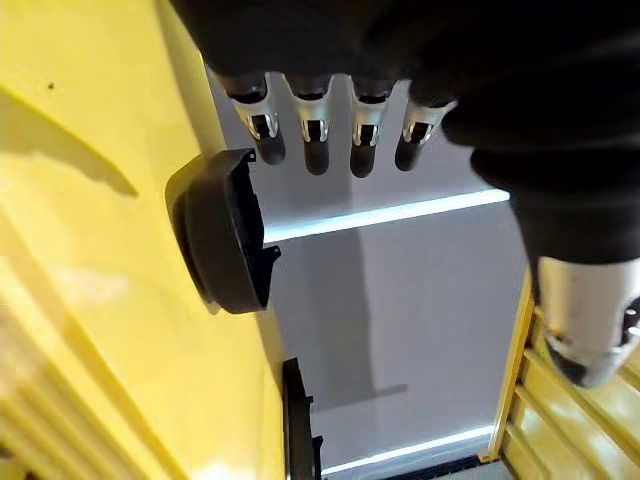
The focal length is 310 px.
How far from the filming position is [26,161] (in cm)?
11.8

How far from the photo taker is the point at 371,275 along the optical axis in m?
0.989

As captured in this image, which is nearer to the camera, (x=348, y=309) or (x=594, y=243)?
(x=594, y=243)

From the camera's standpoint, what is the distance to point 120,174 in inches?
7.24

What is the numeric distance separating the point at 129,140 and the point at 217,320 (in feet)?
0.583

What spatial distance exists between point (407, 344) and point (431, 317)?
0.463ft

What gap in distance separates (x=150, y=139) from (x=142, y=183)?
42 mm

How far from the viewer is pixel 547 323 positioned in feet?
0.485

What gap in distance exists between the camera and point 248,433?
0.343 metres

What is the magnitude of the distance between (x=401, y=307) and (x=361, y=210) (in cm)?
39.1

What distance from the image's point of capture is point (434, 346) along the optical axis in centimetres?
116.6

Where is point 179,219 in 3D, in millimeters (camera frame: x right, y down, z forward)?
(-123, -32, 262)

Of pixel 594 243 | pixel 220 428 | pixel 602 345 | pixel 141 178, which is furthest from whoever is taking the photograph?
pixel 220 428

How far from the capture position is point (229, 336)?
0.340 m

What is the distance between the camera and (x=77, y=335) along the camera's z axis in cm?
13.4

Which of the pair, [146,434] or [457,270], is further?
[457,270]

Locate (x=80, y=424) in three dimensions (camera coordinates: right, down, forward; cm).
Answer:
(-11.4, 7.7, 14.5)

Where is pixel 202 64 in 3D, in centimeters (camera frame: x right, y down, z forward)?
(-17.9, -27.9, 45.2)

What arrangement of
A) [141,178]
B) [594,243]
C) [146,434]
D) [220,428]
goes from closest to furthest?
[594,243], [146,434], [141,178], [220,428]

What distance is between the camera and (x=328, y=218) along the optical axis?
0.874m

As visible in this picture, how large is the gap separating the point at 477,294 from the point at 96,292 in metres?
1.108

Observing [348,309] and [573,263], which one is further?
[348,309]
